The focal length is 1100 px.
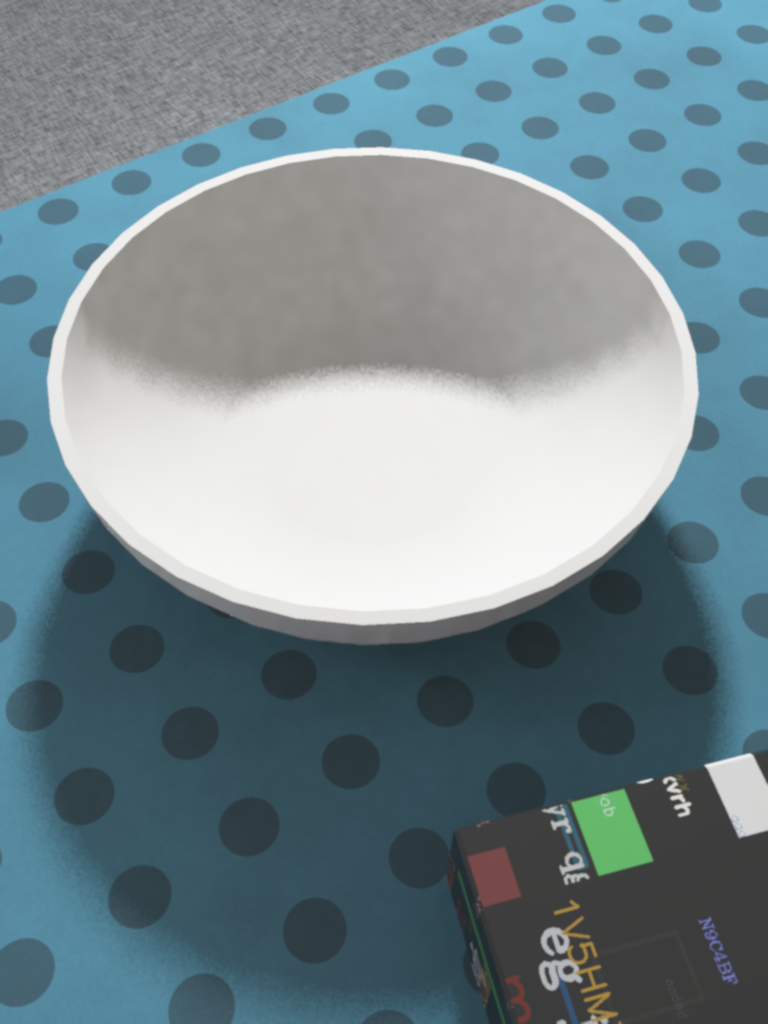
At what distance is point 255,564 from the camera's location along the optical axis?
25.4cm

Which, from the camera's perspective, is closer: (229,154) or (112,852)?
(112,852)

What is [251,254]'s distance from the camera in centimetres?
29.4

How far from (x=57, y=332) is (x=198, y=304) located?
4.8cm

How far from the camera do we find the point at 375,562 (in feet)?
0.849

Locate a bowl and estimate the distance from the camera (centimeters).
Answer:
[372, 393], 29.0 centimeters

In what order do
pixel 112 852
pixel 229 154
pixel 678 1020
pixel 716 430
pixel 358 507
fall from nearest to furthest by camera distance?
pixel 678 1020
pixel 112 852
pixel 358 507
pixel 716 430
pixel 229 154

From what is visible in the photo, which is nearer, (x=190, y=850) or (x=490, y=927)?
(x=490, y=927)

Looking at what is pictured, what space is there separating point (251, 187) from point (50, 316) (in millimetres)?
71

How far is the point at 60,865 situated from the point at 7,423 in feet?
0.396

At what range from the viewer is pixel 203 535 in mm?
256

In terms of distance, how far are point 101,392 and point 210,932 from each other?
0.407ft

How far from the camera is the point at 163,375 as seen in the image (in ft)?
0.913

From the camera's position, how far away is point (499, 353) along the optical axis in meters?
0.294

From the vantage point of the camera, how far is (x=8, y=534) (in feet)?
0.878

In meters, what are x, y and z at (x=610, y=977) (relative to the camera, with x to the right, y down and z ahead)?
(0.038, 0.077, 0.183)

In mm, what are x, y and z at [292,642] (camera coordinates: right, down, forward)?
(-21, 30, 251)

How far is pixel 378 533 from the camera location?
264 millimetres
